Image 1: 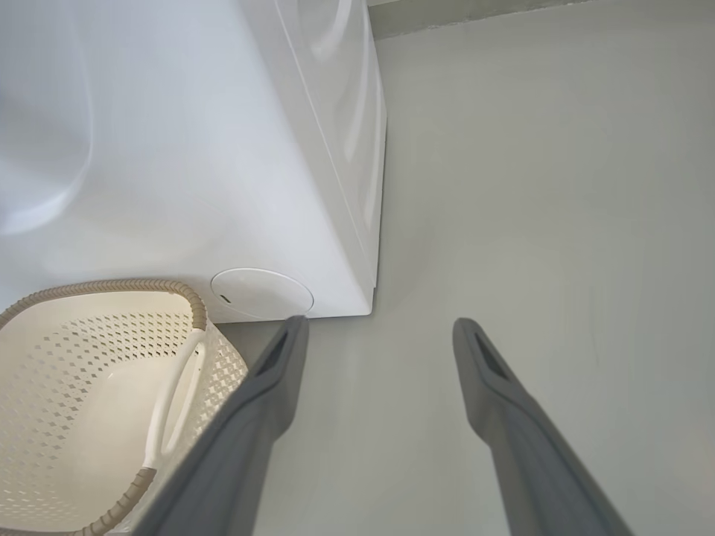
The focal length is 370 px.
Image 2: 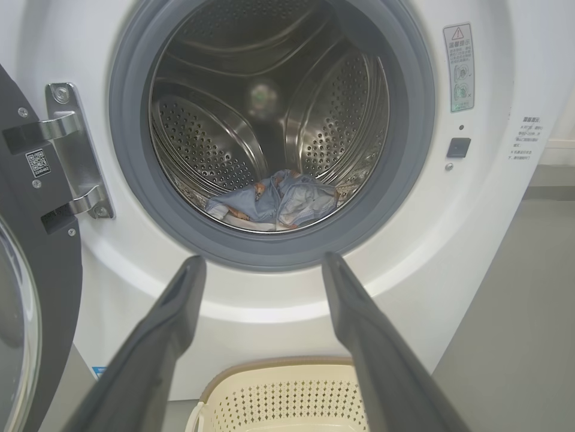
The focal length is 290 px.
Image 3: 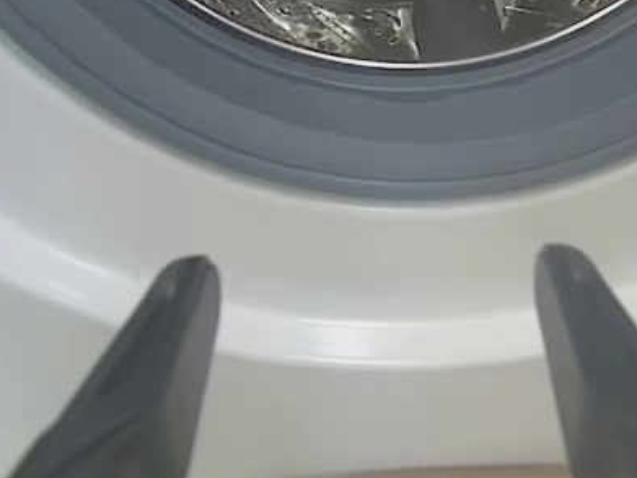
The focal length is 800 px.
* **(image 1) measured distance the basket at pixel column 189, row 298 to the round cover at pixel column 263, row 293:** 74 millimeters
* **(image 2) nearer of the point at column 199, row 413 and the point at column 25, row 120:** the point at column 25, row 120
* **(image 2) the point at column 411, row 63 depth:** 273 millimeters
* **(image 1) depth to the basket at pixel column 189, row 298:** 326 millimeters
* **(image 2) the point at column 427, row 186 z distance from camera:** 348 millimeters
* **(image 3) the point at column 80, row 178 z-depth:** 296 millimeters
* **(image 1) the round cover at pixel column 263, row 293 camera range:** 377 millimeters
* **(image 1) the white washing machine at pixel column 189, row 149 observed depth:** 233 millimeters
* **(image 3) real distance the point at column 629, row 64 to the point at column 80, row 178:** 205 millimeters
